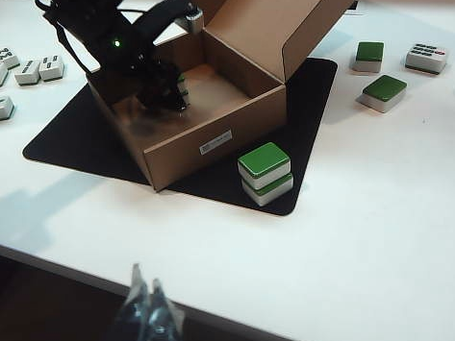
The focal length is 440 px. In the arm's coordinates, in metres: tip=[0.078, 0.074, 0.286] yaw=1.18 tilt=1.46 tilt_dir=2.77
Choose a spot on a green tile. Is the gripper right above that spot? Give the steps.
Green tile: pixel (262, 160)
Going straight down, the gripper lands: below the image
Error right in the image ≈ 0.041 m
Error up in the image ≈ 0.272 m
Image right, in the arm's axes = (cos(yaw), sin(yaw)) = (cos(1.18), sin(1.18)) = (0.381, 0.925)
Image up, in the arm's axes = (-sin(yaw), cos(yaw)) = (-0.925, 0.381)
Move = error right · image right + error up · image up = 0.041 · (0.381, 0.925) + 0.272 · (-0.925, 0.381) = (-0.236, 0.142) m
Target = tip + move = (0.078, 0.074) + (-0.236, 0.142) = (-0.158, 0.216) m
Distance to move = √((-0.236)² + 0.142²) = 0.275 m
Lined up (within 0.02 m)? 0.275 ≥ 0.02, so no
